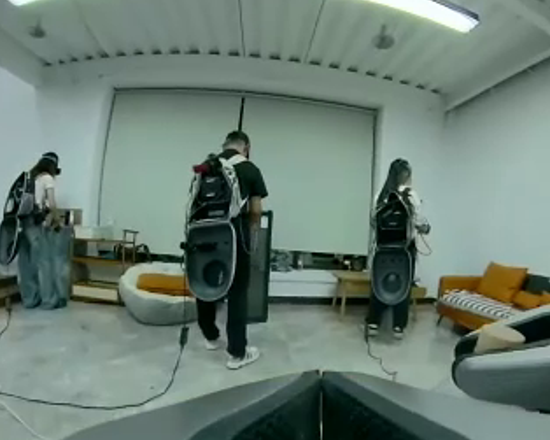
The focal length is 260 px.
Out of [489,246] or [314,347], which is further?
[489,246]

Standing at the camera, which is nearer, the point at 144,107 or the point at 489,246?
the point at 489,246

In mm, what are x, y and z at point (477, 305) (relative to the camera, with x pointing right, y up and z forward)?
(1757, -736, 1816)

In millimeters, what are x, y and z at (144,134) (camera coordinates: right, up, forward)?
(-1786, 1176, 3461)

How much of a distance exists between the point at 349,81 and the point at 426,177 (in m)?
1.73

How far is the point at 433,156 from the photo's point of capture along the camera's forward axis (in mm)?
3385

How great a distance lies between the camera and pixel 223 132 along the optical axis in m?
3.50

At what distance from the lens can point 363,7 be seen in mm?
2102

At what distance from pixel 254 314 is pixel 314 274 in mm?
1101

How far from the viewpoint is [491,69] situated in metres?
2.31

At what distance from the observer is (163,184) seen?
345.9 cm

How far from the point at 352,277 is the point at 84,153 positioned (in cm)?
374.1

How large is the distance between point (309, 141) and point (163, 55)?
228.6 centimetres

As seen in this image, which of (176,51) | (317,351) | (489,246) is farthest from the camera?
(176,51)

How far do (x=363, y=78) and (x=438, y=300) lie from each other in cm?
306.3

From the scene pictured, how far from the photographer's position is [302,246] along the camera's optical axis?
3497mm

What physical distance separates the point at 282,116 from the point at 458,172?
101.94 inches

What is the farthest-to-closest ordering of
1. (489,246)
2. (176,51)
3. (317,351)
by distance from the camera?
(176,51)
(489,246)
(317,351)

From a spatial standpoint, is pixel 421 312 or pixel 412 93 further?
pixel 412 93

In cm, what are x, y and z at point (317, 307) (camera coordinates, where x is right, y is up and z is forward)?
(51.5, -108.3, 310.2)

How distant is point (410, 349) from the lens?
1.85m

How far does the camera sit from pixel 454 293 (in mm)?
2229

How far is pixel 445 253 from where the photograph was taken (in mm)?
3305
